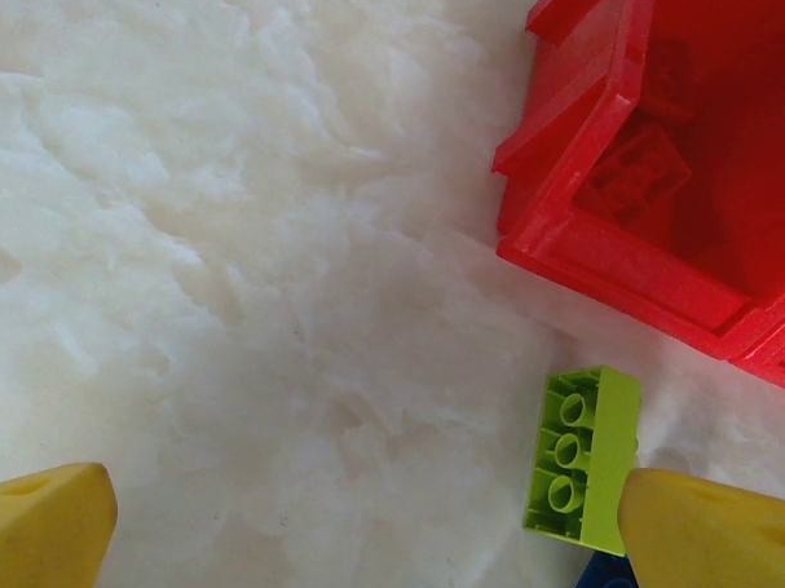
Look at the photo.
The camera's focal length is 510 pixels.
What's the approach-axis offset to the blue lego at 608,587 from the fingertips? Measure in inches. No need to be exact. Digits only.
2
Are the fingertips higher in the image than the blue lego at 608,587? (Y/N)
Y
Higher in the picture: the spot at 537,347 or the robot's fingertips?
the spot at 537,347
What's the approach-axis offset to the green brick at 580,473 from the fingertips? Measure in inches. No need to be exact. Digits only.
3
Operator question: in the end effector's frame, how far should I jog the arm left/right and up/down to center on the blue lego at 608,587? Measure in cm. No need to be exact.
9 right / 10 down
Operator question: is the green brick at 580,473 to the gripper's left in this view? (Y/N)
N
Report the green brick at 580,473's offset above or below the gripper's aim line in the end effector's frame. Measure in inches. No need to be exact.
3 down
